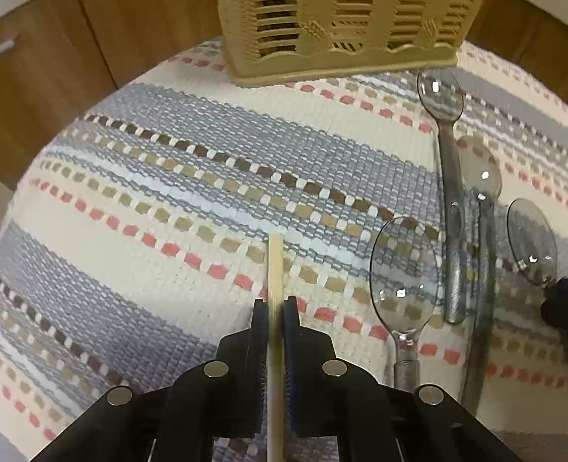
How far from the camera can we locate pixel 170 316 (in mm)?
131

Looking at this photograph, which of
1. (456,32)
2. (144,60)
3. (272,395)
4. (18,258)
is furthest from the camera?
(144,60)

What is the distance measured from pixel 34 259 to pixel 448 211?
0.236 metres

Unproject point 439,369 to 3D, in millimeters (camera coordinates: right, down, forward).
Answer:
(73, 64, 121)

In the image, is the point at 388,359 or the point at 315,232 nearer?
the point at 388,359

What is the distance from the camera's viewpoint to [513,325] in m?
0.126

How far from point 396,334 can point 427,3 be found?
0.194 meters

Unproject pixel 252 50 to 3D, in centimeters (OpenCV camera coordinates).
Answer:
(-1.8, -10.7, 16.0)

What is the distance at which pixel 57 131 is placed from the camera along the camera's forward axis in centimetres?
39.5

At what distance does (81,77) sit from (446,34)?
0.429m

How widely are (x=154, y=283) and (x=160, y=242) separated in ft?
0.068

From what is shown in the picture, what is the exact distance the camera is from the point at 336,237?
0.146 m

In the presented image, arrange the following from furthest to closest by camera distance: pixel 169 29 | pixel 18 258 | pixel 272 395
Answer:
pixel 169 29
pixel 18 258
pixel 272 395

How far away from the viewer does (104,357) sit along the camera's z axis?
0.122 metres

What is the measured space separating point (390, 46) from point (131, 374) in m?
0.244

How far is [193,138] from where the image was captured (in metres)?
0.168

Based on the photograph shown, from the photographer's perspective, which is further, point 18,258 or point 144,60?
point 144,60

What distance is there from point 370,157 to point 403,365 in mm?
108

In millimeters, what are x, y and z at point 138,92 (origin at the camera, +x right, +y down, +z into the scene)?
(-100, -96, 182)

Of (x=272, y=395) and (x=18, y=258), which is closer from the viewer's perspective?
(x=272, y=395)

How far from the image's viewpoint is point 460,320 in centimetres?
12.8

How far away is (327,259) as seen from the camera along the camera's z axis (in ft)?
0.464

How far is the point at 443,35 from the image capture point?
170 millimetres
